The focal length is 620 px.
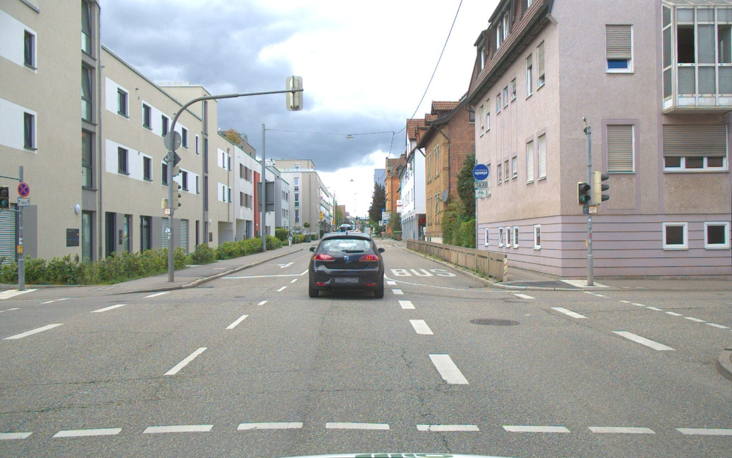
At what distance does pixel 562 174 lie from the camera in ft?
59.9

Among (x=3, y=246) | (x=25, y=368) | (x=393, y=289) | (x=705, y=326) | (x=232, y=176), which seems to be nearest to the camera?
(x=25, y=368)

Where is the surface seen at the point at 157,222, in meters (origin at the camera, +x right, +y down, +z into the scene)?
(-12.78, -0.15, 36.62)

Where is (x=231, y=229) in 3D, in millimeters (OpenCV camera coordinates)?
(-13545, 393, 59386)

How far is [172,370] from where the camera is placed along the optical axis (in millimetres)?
6907

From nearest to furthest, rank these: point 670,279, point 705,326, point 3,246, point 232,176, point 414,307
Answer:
point 705,326, point 414,307, point 670,279, point 3,246, point 232,176

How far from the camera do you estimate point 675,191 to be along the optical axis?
1831 centimetres

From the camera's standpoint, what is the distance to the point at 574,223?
18285 mm

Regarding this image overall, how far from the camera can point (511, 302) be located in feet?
44.5

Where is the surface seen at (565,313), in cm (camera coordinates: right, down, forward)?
(368, 159, 1167)

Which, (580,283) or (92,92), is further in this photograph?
(92,92)

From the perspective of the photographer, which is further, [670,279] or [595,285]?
[670,279]

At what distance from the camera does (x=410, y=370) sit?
6.81m

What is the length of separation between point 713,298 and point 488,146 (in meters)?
15.6

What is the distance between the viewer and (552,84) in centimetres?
1909

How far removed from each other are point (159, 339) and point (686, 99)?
15.8 m

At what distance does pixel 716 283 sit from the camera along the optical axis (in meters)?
17.4

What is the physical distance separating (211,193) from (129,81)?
1841cm

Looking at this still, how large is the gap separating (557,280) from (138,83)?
2565 cm

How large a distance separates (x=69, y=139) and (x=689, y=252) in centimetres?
2359

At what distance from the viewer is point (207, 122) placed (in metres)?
49.6

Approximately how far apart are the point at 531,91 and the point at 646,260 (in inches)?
274

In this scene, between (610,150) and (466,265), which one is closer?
(610,150)
